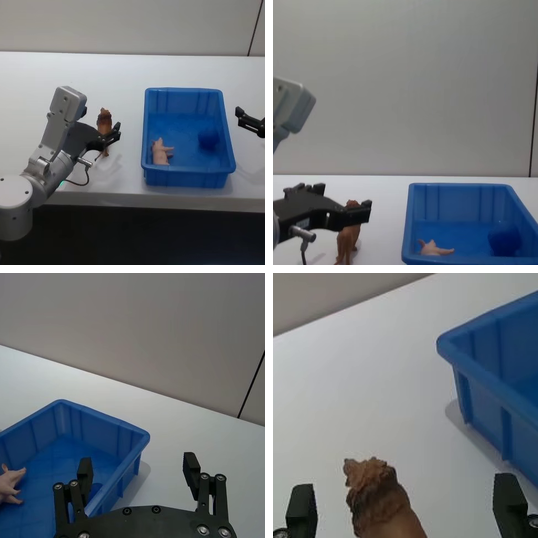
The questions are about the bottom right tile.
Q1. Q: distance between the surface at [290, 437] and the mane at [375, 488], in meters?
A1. Around 0.160 meters, point to point.

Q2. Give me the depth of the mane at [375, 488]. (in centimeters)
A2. It's about 21.3 centimeters away.

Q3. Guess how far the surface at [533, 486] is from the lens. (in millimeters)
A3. About 283 millimeters from the camera.

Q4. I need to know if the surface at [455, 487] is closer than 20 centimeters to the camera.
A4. No

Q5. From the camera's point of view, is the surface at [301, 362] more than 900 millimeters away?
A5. No

